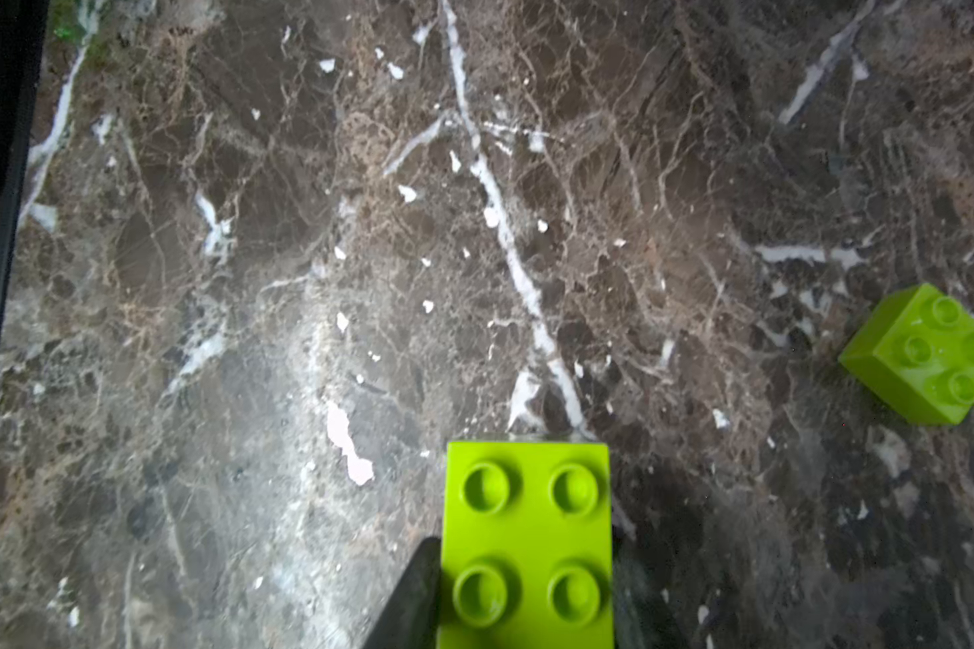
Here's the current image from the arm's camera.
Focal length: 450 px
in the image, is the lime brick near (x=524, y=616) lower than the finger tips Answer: yes
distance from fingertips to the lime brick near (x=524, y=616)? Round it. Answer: approx. 2cm
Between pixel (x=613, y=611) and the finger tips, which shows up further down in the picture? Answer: pixel (x=613, y=611)
